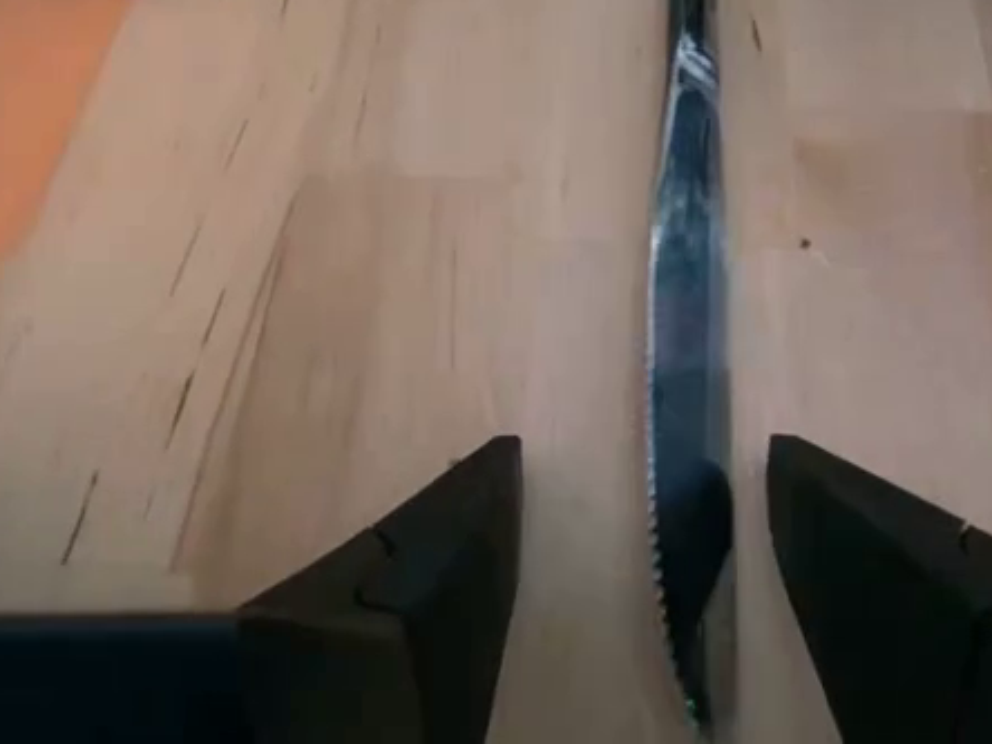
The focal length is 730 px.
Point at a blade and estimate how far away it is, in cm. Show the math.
Location: (689, 374)
Edge pixels: (647, 337), (723, 335)
Apparent size = sqrt((723 - 647)**2 + (337 - 335)**2) = 76 px
True size ~ 1.2 cm
Depth = focal length * true size / apparent size = 730 * 1.2 / 76 = 11.5 cm
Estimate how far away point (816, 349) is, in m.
0.110
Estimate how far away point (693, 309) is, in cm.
11.0
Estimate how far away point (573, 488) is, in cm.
10.3
